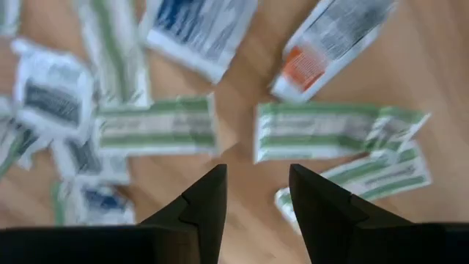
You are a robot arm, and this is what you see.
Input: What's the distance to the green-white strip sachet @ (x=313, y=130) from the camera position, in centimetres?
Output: That's 13.5 centimetres.
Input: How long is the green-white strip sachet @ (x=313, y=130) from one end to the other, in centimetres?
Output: I make the green-white strip sachet @ (x=313, y=130) about 8.9 centimetres.
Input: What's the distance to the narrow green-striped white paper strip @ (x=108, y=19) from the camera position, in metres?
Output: It's roughly 0.121 metres from the lens.
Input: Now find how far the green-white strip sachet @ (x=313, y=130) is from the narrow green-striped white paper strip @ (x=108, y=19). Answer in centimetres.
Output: Close to 12.5 centimetres.
